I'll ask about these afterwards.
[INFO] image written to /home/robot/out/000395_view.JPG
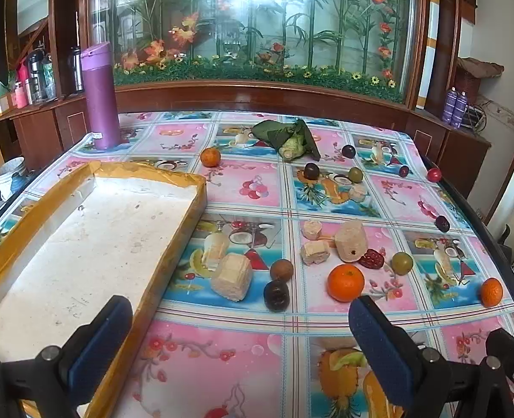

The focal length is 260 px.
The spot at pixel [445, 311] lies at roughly 212 mm from the camera.
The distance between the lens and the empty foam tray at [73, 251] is 240 mm.
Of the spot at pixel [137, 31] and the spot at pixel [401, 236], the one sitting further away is the spot at pixel [137, 31].
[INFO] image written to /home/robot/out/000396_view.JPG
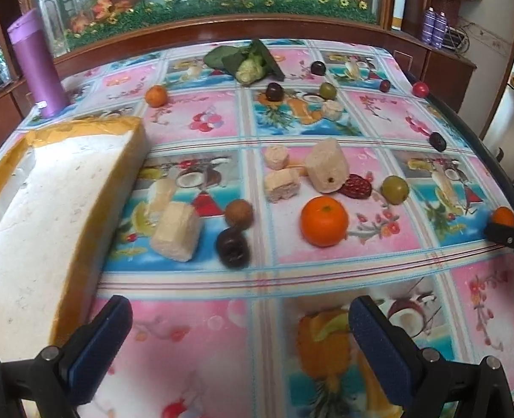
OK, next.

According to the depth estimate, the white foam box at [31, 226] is 191 mm from the camera.
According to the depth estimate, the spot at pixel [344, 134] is 278 mm from the camera.
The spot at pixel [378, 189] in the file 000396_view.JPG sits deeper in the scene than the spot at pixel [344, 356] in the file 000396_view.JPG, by 90 mm.
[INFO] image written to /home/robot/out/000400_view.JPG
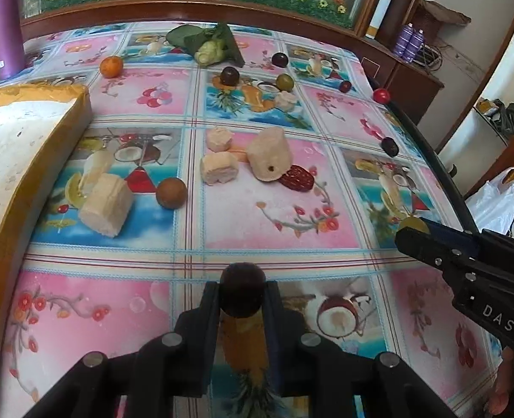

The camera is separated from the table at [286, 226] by 195 mm.
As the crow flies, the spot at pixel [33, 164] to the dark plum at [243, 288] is 156 mm.
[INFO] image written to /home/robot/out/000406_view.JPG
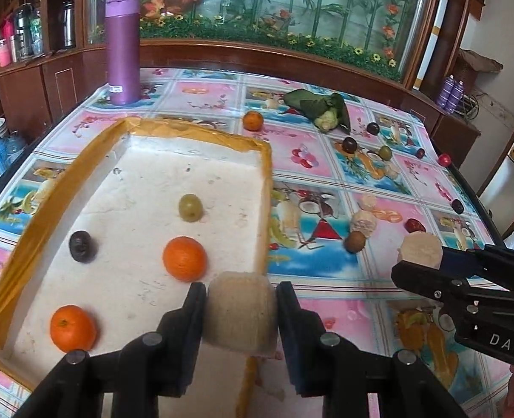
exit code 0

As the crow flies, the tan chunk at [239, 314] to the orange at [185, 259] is 97 mm.
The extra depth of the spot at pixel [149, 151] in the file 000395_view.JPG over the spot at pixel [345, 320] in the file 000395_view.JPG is 243 mm.
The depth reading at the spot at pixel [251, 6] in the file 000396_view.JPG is 954 mm.
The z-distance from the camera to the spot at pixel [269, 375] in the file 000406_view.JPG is 157 mm.
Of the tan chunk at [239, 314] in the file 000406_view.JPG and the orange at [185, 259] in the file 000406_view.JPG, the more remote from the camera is the orange.
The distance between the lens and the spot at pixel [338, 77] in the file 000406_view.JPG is 1183 mm.
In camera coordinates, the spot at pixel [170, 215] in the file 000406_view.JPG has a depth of 244 mm.
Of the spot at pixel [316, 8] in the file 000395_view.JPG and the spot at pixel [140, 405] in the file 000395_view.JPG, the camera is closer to the spot at pixel [140, 405] in the file 000395_view.JPG.
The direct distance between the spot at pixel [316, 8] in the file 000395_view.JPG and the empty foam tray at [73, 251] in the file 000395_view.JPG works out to 1425 mm.
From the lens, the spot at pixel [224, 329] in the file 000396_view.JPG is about 146 mm away.
